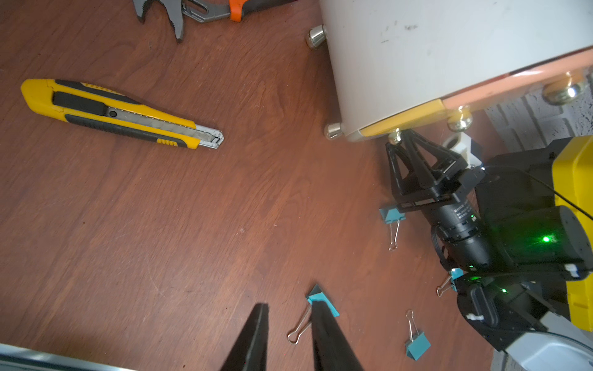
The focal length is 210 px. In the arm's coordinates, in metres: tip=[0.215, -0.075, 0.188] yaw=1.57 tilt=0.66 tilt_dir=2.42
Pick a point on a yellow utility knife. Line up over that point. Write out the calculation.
Yellow utility knife: at (118, 114)
Where the gripper would land: (225, 235)
Error right in the picture ≈ -0.101 m
Error up in the picture ≈ 0.119 m
Picture right, in the arm's axes = (cos(yaw), sin(yaw)) = (cos(1.57), sin(1.57)) = (0.001, 1.000)
Picture up, in the arm's axes = (-sin(yaw), cos(yaw)) = (-1.000, 0.001)
Move = error right × picture right + error up × picture up = -0.101 × (0.001, 1.000) + 0.119 × (-1.000, 0.001) = (-0.119, -0.101) m
Target = tip + move = (0.215, -0.075) + (-0.119, -0.101) = (0.096, -0.176) m
Distance to move = √((-0.119)² + (-0.101)²) = 0.156 m
Already lined up (within 0.02 m)? 0.156 ≥ 0.02, so no
